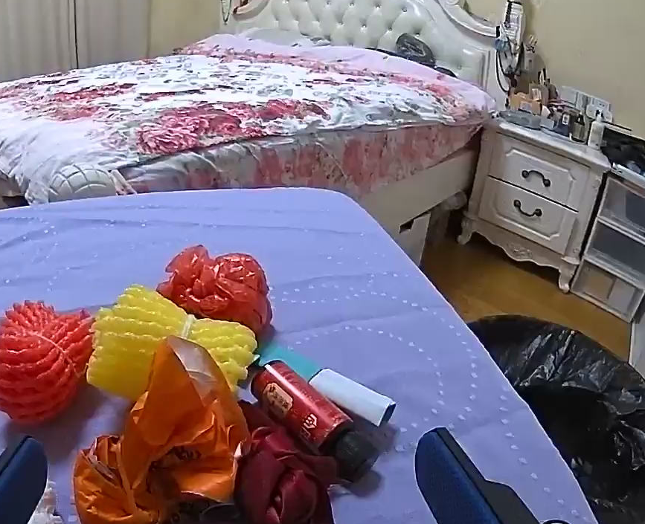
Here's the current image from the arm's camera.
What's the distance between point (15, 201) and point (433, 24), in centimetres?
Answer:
205.6 centimetres
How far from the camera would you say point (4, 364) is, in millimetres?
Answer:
166 millimetres
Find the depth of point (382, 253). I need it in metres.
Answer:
0.391 metres
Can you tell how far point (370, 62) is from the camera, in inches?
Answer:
72.1 inches
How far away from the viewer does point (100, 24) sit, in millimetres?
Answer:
2516 millimetres
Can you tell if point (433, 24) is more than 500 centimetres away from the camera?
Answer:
no
